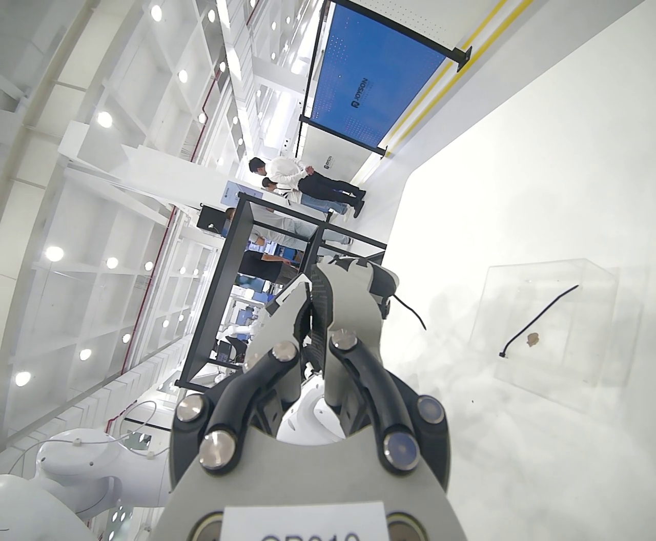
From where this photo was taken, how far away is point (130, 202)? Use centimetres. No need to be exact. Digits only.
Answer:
338
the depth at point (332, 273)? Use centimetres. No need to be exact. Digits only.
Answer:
11
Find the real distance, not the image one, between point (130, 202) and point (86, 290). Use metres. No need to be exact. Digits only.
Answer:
1.34
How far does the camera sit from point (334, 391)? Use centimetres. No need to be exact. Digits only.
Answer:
8
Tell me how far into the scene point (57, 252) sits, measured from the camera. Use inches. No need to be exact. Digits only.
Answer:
103
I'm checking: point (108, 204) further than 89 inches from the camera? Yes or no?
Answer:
yes
